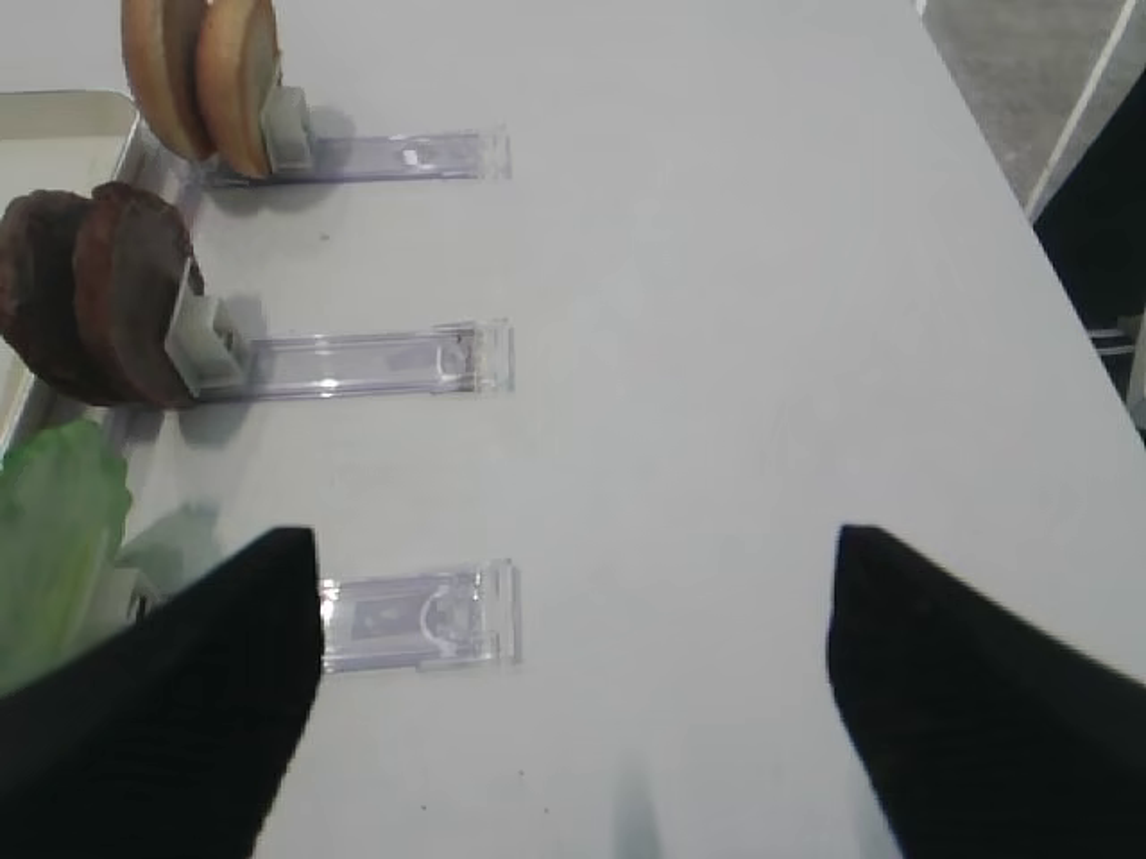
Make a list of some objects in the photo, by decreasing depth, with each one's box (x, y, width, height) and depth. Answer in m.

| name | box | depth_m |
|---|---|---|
| clear plastic rail | [202, 129, 308, 59] | 0.492 |
| clear plastic rail | [197, 320, 317, 83] | 0.406 |
| brown toy meat patty | [0, 191, 129, 213] | 0.338 |
| brown toy meat patty | [73, 183, 120, 225] | 0.334 |
| clear plastic rail | [321, 560, 202, 113] | 0.330 |
| green toy lettuce | [0, 421, 131, 273] | 0.280 |

